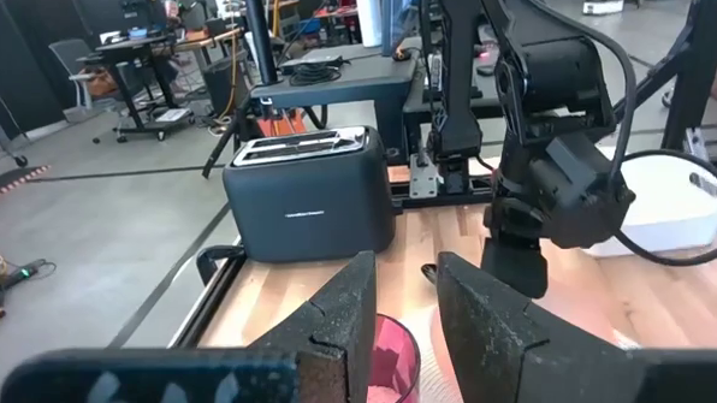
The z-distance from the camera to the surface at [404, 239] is 0.64 metres.
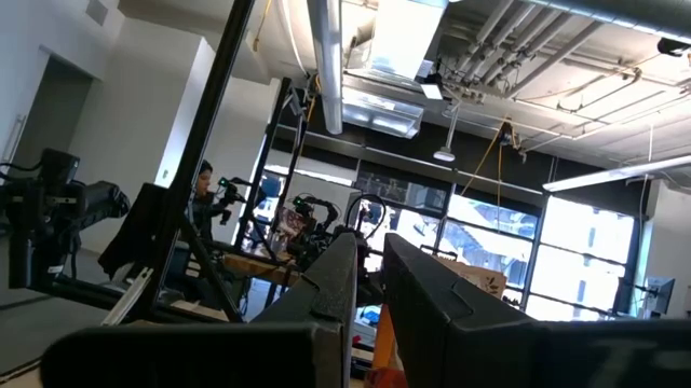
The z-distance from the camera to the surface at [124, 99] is 3.58 metres.
